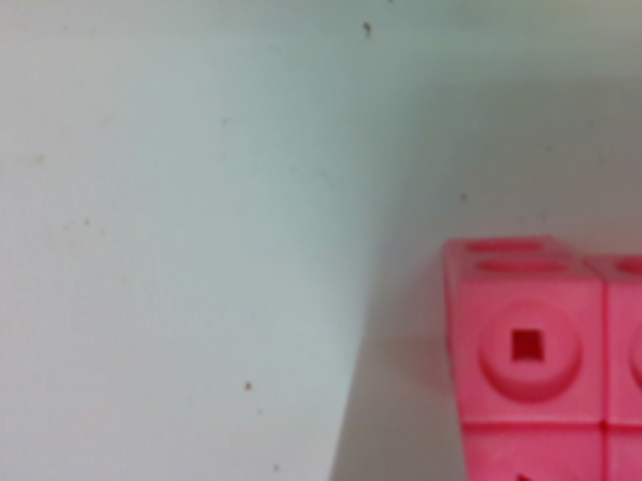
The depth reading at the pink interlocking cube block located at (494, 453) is 11.3 cm.
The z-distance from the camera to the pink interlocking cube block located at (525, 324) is 11.4 cm.
